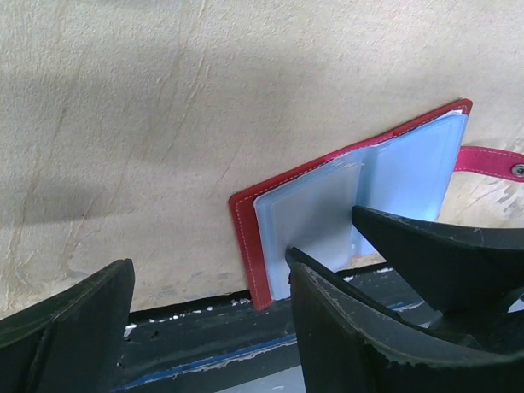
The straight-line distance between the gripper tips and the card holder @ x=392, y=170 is 136 mm.
